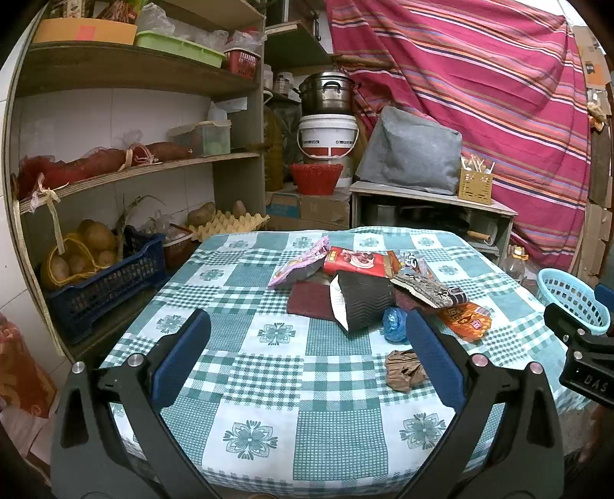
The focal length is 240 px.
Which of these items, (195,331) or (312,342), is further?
(312,342)

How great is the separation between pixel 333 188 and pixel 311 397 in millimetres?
902

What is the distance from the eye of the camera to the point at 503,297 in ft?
1.050

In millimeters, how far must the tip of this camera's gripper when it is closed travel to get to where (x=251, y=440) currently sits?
150

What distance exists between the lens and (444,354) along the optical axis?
69 mm

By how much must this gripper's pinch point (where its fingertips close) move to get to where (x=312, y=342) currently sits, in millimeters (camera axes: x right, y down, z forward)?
(7, 89, 150)

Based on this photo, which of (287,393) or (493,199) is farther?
(493,199)

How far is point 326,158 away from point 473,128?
844mm

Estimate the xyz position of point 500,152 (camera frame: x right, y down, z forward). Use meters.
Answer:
(1.067, -0.505, 0.907)

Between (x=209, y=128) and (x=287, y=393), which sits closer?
(x=287, y=393)

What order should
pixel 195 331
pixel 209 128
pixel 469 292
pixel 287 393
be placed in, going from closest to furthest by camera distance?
pixel 195 331, pixel 287 393, pixel 469 292, pixel 209 128

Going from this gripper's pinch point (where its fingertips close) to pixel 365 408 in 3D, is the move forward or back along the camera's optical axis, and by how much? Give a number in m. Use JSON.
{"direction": "forward", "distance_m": 0.056}

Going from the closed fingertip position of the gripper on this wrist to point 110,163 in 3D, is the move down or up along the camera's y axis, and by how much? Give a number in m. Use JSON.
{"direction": "up", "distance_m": 0.220}

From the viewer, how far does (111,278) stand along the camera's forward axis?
0.380 m

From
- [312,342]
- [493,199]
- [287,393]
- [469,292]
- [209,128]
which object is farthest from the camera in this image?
[493,199]

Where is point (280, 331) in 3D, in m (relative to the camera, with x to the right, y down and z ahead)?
(-0.035, 0.116, 0.299)

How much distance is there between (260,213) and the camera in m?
0.984

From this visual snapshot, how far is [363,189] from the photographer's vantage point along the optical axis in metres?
0.942

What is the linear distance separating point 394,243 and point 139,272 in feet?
2.081

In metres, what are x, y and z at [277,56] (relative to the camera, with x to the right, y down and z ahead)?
(-0.157, -1.015, 0.976)

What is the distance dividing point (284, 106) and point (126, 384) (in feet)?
4.549

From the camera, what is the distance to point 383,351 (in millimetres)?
259

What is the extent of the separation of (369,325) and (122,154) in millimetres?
628

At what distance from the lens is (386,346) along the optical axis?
0.267m

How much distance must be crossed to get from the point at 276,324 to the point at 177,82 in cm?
80.4

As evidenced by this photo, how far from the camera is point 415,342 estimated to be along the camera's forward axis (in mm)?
96

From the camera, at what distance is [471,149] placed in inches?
38.32
